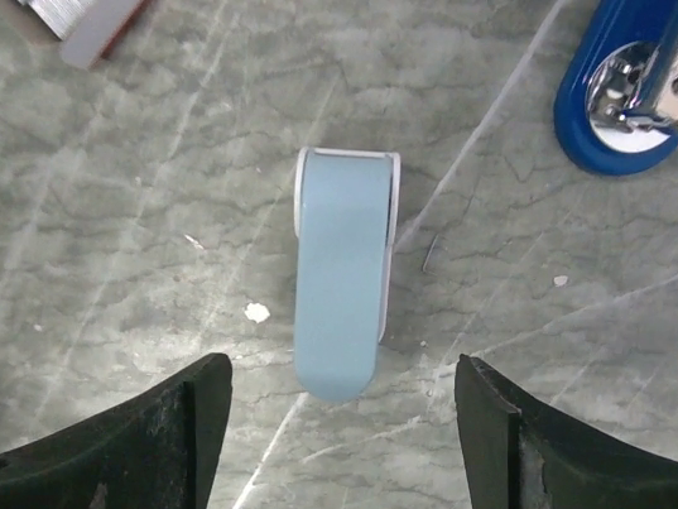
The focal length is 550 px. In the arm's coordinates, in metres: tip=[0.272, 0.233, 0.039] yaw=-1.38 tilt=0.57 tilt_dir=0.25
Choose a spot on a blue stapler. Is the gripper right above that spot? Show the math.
Blue stapler: at (663, 53)
Where the gripper would land: (342, 369)
Gap right in the picture ≈ 0.078 m
Gap up in the picture ≈ 0.080 m
Picture right, in the arm's axes = (cos(yaw), sin(yaw)) = (cos(-1.38), sin(-1.38)) = (0.190, -0.982)
Picture up, in the arm's axes = (-sin(yaw), cos(yaw)) = (0.982, 0.190)
Move = gap right * picture right + gap up * picture up = 0.078 * (0.190, -0.982) + 0.080 * (0.982, 0.190) = (0.093, -0.061) m
New position = tip + move = (0.272, 0.233) + (0.093, -0.061) = (0.365, 0.172) m
Length of the move = sqrt(0.093^2 + (-0.061)^2) = 0.111 m
Lined up (within 0.02 m)? 0.111 >= 0.02, so no
